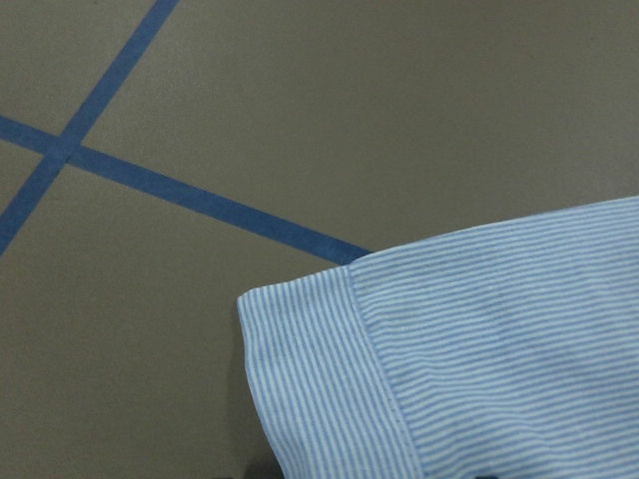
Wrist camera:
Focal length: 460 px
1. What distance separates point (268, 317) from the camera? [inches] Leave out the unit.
6.5
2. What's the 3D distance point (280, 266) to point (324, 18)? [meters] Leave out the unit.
0.130
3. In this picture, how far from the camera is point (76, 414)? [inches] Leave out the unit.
6.1
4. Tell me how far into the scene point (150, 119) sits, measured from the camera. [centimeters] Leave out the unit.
20.0
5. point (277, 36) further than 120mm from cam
yes
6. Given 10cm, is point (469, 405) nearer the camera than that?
no
